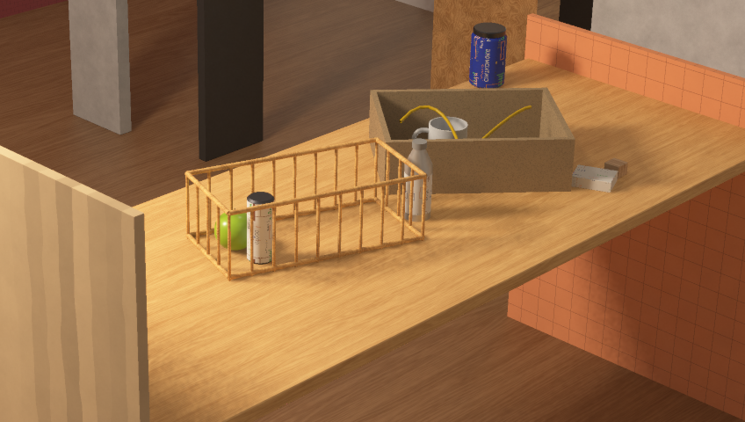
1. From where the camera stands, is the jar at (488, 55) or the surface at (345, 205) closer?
The surface at (345, 205).
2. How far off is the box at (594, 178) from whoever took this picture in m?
3.86 metres.
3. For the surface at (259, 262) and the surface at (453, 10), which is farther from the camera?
The surface at (453, 10).
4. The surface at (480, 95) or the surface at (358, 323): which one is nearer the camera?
The surface at (358, 323).
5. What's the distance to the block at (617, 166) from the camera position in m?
3.92 metres.
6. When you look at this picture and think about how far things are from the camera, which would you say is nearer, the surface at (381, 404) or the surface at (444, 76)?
The surface at (381, 404).
